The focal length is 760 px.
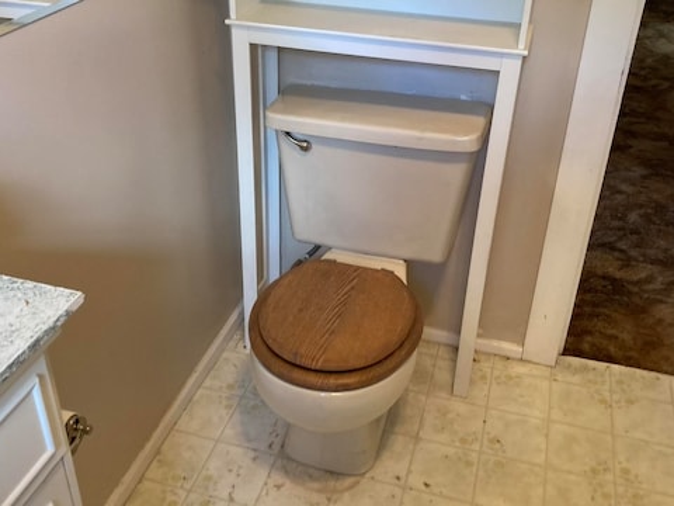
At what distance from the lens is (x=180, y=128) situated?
1.68m

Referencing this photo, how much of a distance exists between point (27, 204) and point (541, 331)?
4.50 ft

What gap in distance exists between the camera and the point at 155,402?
1.78 m

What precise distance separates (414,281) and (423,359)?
0.22 m

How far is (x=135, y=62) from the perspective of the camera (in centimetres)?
145

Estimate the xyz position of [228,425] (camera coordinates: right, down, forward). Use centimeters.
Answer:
(-27, 43, 190)

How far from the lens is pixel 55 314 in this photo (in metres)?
0.81

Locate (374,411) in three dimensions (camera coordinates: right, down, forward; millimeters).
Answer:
(75, 319, 1534)

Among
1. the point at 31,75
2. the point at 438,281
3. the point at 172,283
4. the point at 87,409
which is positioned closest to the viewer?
the point at 31,75

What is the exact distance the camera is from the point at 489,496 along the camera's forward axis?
5.65 feet

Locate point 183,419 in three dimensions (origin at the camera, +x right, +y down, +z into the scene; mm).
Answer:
(-388, 420, 1908)

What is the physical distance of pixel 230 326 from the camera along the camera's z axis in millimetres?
2154

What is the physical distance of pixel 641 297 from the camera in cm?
234

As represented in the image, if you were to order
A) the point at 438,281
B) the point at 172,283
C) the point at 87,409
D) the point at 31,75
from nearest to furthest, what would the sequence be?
the point at 31,75, the point at 87,409, the point at 172,283, the point at 438,281

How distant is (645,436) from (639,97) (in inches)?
87.2

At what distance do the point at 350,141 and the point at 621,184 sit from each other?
1.64m

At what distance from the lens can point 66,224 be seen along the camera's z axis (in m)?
1.32

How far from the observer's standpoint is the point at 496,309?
6.78 feet

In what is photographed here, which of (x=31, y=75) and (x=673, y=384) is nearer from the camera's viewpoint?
(x=31, y=75)

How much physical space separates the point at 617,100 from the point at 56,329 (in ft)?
4.33

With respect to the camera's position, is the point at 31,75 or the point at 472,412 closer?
the point at 31,75

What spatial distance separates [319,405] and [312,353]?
0.33 feet
